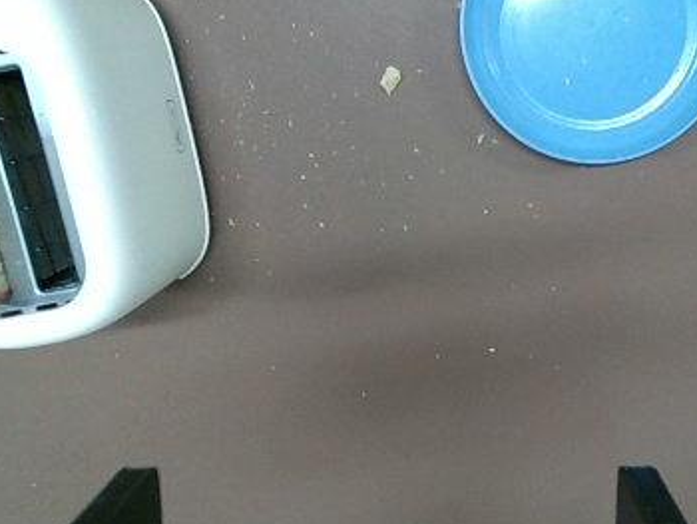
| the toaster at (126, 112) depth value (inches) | 19 |
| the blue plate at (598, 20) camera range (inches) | 21 |
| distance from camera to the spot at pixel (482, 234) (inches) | 23 |
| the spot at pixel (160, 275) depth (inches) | 21 |
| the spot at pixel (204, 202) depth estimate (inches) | 23 |
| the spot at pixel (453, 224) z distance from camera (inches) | 23 |
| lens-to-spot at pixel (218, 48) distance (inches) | 23 |
